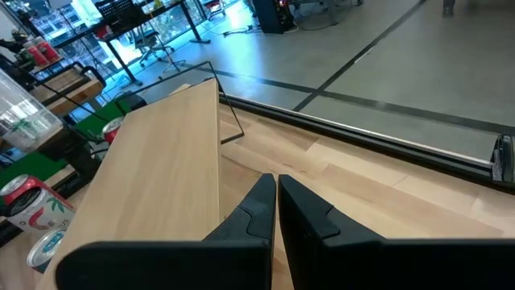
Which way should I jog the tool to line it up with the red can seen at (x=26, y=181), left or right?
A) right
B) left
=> B) left
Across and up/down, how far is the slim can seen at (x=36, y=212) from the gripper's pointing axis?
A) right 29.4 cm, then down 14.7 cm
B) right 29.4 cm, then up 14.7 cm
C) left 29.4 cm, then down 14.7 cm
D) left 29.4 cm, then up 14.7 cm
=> C) left 29.4 cm, then down 14.7 cm
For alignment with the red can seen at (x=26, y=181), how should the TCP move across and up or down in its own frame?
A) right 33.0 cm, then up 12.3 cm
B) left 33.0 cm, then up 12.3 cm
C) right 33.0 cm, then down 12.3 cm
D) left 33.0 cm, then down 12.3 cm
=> D) left 33.0 cm, then down 12.3 cm
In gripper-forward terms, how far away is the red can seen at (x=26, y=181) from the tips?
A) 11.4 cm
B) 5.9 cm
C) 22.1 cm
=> C) 22.1 cm
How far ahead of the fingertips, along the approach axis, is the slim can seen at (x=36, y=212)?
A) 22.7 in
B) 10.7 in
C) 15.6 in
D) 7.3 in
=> D) 7.3 in
